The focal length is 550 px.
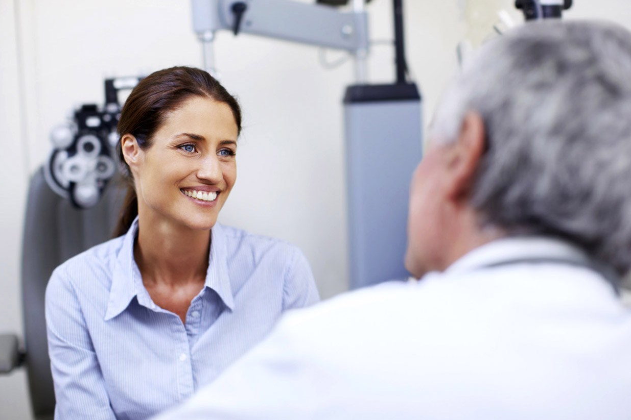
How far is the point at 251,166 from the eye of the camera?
202 cm

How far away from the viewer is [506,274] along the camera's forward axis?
0.45m

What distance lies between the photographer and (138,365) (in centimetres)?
109

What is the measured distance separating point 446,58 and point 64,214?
148cm

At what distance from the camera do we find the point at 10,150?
1.82m

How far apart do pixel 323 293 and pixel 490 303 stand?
5.71 ft

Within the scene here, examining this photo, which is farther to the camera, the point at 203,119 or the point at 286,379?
the point at 203,119

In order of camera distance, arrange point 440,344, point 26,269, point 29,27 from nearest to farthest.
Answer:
point 440,344
point 26,269
point 29,27

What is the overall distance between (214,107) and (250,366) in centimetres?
81

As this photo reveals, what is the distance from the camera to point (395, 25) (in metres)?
1.26

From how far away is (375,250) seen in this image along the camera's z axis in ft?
3.88

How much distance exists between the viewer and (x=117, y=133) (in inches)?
49.5

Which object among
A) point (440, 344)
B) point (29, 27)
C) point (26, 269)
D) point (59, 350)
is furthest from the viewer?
point (29, 27)

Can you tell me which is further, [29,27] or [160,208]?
[29,27]

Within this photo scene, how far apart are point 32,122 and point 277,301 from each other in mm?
1160

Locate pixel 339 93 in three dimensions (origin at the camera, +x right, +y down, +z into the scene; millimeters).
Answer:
(89, -442, 2083)

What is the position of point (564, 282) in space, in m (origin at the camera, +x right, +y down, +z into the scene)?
(0.20, 0.06, 0.44)

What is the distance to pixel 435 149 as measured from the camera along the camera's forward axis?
1.81 feet

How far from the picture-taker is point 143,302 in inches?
43.4

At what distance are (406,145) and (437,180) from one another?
64cm

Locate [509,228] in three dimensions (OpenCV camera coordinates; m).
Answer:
(0.18, 0.02, 0.50)

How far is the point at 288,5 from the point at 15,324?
142 centimetres
